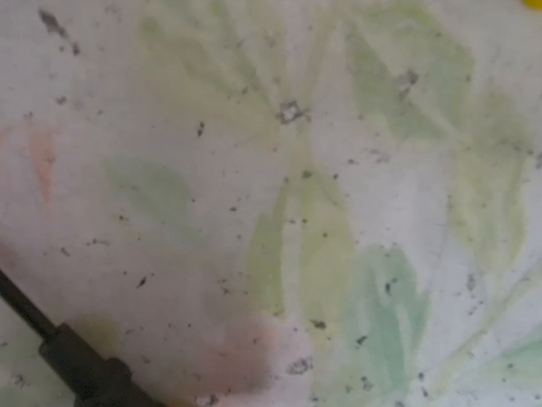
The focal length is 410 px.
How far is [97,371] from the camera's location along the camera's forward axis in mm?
83

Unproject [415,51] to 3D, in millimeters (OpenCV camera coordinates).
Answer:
(29, -30, 99)

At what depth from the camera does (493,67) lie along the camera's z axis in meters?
0.107

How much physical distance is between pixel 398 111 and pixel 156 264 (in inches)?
2.48

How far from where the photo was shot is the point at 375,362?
0.120 metres

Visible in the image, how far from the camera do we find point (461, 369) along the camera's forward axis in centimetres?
13.1

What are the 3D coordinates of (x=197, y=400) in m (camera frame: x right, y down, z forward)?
(-0.020, 0.048, 0.104)

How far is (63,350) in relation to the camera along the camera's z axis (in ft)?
0.262

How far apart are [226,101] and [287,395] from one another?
7.4cm

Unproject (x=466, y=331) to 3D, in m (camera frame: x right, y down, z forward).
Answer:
(0.051, 0.033, 0.128)

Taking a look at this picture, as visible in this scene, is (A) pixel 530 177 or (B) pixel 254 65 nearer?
(B) pixel 254 65

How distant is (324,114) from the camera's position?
0.096 metres

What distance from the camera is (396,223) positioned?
0.361 ft

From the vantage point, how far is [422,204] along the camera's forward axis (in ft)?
0.364

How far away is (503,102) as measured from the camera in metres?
0.110

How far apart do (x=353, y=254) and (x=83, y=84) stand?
73 millimetres

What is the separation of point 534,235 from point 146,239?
101 mm

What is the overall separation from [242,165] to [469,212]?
6.0 cm

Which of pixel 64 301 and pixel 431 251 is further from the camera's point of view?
pixel 431 251

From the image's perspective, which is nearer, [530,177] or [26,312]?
[26,312]

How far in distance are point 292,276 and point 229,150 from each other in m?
0.034
